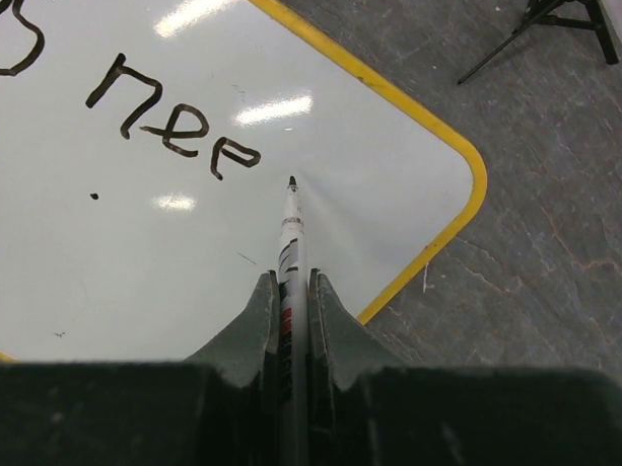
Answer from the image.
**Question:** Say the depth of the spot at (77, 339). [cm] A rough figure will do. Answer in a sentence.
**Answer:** The spot at (77, 339) lies at roughly 26 centimeters from the camera.

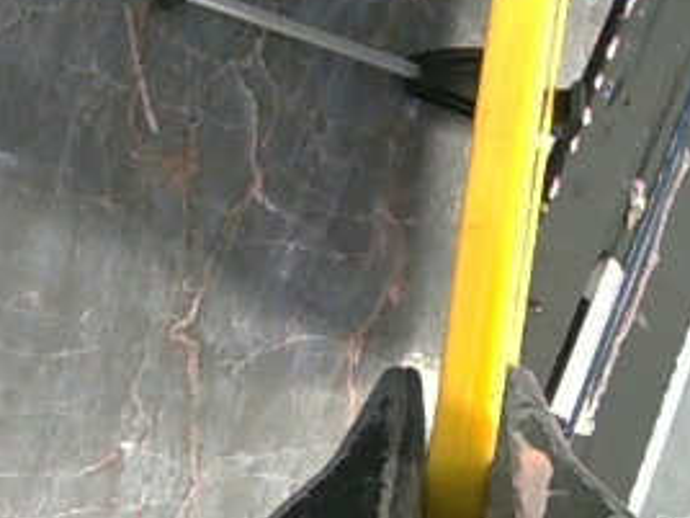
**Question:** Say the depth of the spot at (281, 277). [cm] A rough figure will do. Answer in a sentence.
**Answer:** The spot at (281, 277) lies at roughly 34 centimeters from the camera.

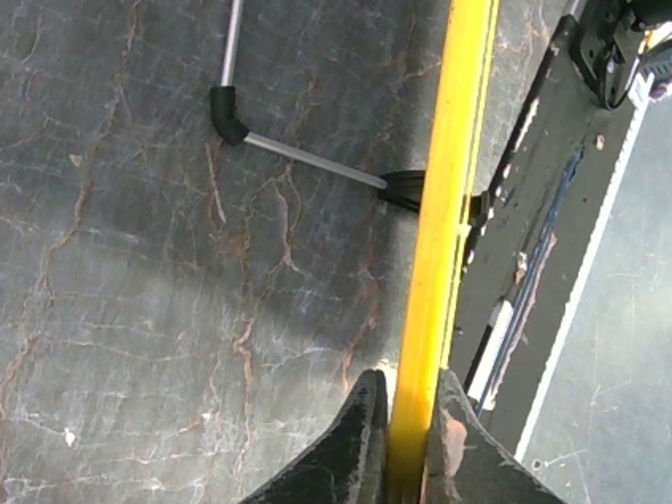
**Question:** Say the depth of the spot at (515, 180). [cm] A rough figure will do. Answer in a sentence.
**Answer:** The spot at (515, 180) lies at roughly 45 centimeters from the camera.

